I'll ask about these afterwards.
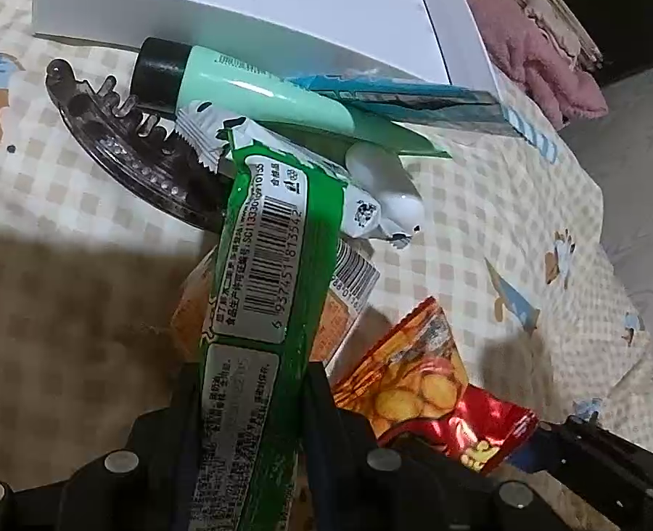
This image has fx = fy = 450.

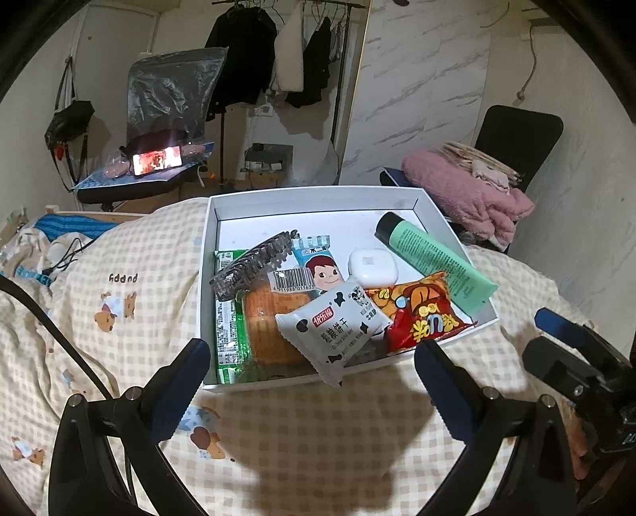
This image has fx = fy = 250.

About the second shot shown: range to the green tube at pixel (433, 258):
8.8 inches
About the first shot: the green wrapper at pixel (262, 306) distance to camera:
4.1 inches
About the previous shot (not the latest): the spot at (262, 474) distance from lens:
4.0 inches
